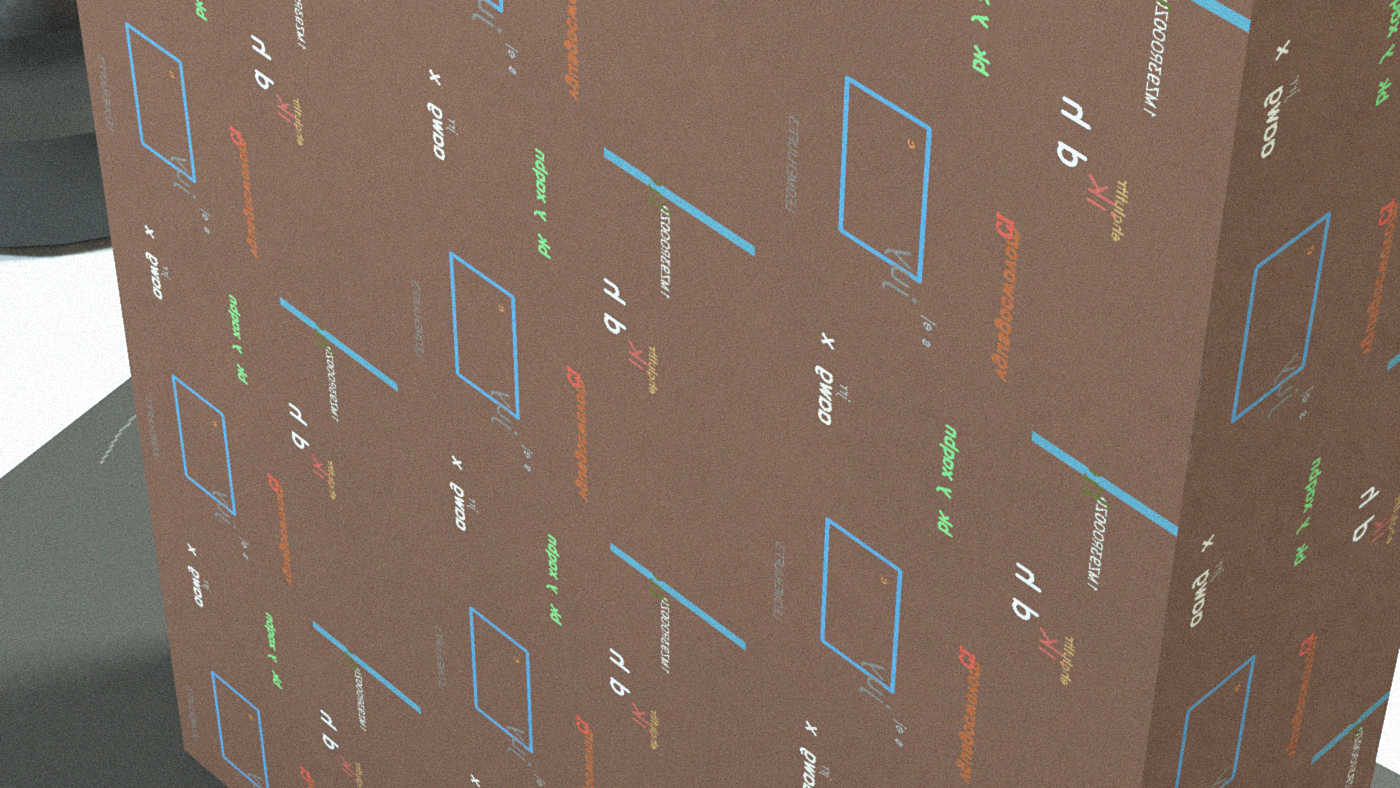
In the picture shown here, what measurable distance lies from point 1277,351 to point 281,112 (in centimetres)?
15.9

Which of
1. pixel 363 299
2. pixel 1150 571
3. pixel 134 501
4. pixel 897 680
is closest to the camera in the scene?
pixel 1150 571

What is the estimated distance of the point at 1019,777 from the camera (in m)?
0.424

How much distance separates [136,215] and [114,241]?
0.012 metres

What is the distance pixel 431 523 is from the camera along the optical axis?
1.654 ft

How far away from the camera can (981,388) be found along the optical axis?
1.281 feet

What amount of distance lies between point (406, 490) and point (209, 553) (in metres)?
0.073

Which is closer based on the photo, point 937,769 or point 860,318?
point 860,318

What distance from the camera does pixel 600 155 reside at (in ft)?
1.389

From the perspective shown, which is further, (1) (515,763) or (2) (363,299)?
(1) (515,763)

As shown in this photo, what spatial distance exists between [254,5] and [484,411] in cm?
6.2

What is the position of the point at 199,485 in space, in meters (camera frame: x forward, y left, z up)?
(0.556, 0.078, -0.014)

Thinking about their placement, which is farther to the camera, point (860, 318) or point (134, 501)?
point (134, 501)

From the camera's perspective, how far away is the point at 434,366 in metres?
0.480

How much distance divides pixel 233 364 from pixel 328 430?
22 millimetres

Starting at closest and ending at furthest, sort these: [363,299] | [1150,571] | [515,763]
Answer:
[1150,571] → [363,299] → [515,763]

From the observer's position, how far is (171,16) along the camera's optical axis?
0.485 metres

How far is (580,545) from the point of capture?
0.475 metres

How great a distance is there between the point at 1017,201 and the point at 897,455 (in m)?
0.049

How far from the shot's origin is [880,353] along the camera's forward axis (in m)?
0.401

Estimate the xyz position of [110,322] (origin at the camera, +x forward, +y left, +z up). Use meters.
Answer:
(0.698, 0.116, 0.014)

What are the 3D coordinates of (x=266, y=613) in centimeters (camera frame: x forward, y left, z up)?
(56.2, 6.9, -3.5)

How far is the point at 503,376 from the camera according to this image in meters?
0.468
